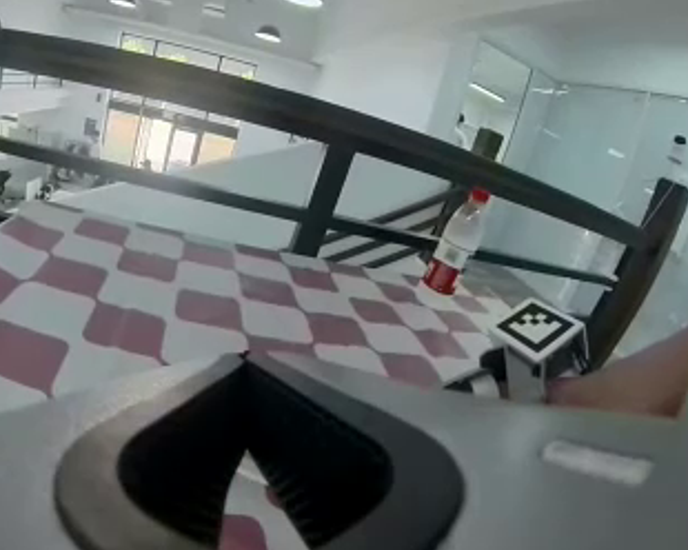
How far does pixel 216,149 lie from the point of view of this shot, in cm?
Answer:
480.9 cm
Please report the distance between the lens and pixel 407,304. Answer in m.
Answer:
0.657 m
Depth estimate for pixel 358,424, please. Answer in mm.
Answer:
80 mm
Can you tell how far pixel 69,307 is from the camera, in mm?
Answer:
295 mm
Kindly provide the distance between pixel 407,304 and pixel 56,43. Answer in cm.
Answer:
82.2 cm
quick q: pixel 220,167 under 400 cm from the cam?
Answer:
yes
